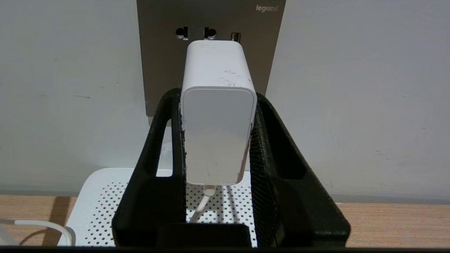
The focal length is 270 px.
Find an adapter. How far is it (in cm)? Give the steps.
Pixel: (217, 121)
Edge pixels: (180, 111), (254, 114)
Span in the image = √((254 - 180)² + (114 - 111)²) = 74 px
Real span ≈ 2.9 cm
Depth = focal length · real span / span in the image = 270 · 2.9 / 74 = 10.6 cm
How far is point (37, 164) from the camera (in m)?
0.244
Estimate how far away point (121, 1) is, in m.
0.160
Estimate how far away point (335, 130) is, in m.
0.214
